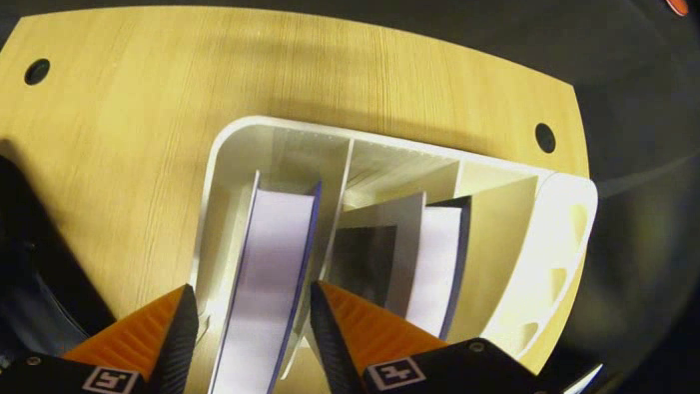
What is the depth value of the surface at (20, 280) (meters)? 0.228 m
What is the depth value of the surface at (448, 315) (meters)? 0.152 m
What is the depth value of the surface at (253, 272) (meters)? 0.149 m
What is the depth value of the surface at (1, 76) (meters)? 0.261 m
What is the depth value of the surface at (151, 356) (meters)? 0.081 m
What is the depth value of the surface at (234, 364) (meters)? 0.141 m
